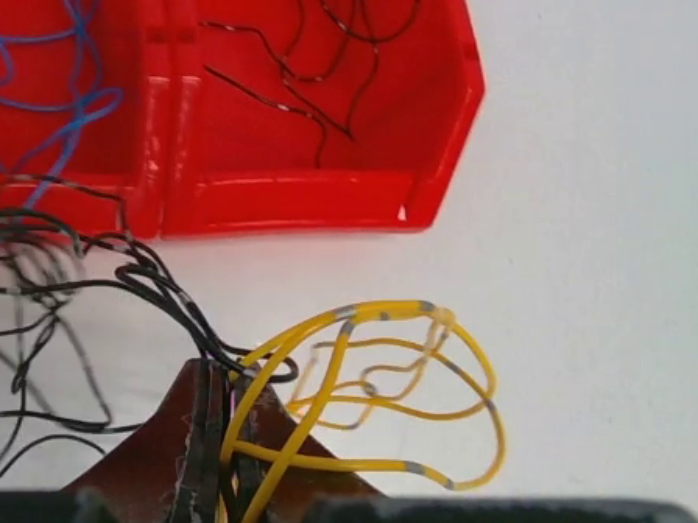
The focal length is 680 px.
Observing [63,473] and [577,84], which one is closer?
[63,473]

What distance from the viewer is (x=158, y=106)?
22.0 centimetres

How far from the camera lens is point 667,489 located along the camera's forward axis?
361 mm

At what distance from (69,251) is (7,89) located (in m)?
0.075

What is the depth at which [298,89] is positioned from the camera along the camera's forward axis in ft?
1.069

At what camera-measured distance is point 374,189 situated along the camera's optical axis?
28.1 centimetres

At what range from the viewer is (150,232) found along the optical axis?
0.251m

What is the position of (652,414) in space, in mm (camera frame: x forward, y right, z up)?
(368, 152, -79)

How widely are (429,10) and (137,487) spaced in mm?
250

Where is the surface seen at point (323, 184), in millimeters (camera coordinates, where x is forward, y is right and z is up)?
(269, -11, 30)

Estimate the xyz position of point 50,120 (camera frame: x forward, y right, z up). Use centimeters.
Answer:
(27.4, -12.7, 6.0)

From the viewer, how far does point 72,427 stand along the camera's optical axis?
0.249 meters

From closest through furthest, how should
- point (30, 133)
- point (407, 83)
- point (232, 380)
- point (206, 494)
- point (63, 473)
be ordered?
1. point (206, 494)
2. point (232, 380)
3. point (63, 473)
4. point (30, 133)
5. point (407, 83)

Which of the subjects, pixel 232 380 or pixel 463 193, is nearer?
pixel 232 380

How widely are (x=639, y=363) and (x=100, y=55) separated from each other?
306 millimetres

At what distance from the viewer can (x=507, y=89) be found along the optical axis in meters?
0.384

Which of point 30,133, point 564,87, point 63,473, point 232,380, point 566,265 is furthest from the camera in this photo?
point 564,87

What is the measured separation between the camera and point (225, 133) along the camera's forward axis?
0.305 meters

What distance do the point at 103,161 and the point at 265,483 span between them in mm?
227

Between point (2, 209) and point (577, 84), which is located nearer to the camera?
point (2, 209)

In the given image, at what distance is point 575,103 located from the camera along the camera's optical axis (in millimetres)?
403

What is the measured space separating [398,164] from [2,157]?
0.168m

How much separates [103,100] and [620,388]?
0.288 metres
